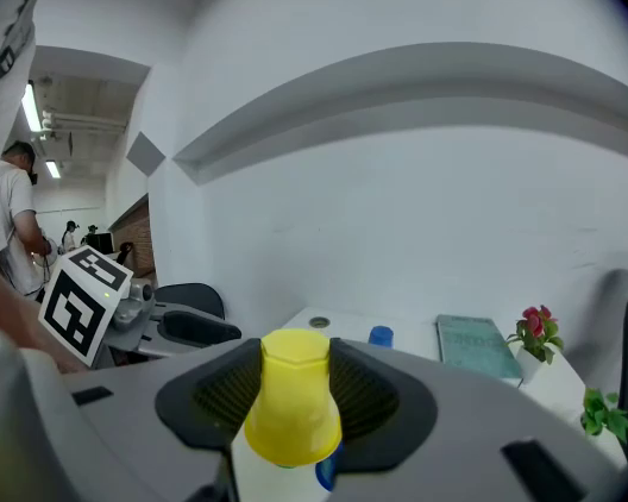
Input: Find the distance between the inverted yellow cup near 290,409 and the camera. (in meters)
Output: 0.097
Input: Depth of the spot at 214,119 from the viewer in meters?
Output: 0.538
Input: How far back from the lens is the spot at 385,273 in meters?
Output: 0.531
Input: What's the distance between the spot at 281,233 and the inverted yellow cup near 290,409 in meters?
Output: 0.618
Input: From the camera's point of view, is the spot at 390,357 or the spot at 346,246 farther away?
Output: spot at 346,246
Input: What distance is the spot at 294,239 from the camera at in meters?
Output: 0.655
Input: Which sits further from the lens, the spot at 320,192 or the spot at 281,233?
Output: spot at 281,233
